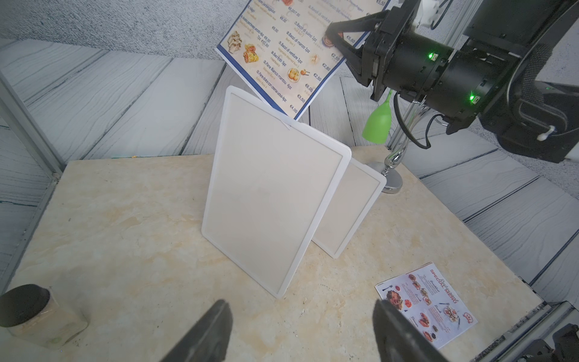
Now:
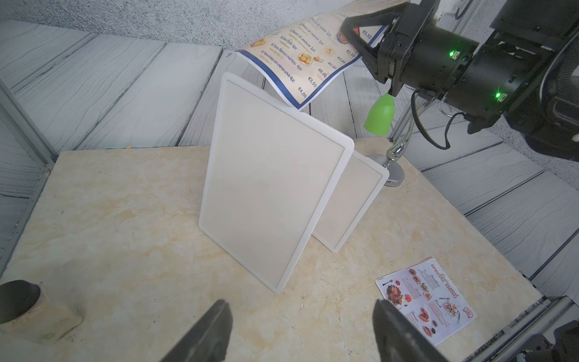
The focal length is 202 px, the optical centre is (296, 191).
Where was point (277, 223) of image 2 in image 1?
[278, 228]
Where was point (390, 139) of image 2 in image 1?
[388, 147]
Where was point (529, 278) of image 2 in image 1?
[529, 283]
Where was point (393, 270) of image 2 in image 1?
[393, 275]
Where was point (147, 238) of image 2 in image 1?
[151, 244]
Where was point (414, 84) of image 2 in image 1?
moved
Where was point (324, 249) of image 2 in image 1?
[324, 255]
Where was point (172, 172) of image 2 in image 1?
[175, 180]
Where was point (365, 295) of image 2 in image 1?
[366, 300]
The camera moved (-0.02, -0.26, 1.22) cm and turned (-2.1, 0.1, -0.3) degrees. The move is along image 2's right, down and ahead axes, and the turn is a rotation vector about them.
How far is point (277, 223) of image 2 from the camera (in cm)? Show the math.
Same point in image 1: (278, 228)
Lens distortion: small
Without the rotation = (278, 228) rotated by (2.1, -0.1, 0.3) degrees = (278, 220)
Disparity in y = 220 - 223 = -3 px, too small to triangulate
Depth ~ 33.1 cm
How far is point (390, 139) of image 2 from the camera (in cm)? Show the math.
Same point in image 1: (388, 147)
Lens distortion: small
Without the rotation = (388, 147) rotated by (2.1, -0.1, 0.3) degrees = (389, 140)
Disparity in x = 389 - 390 = -1 px, too small to triangulate
Depth ~ 93.6 cm
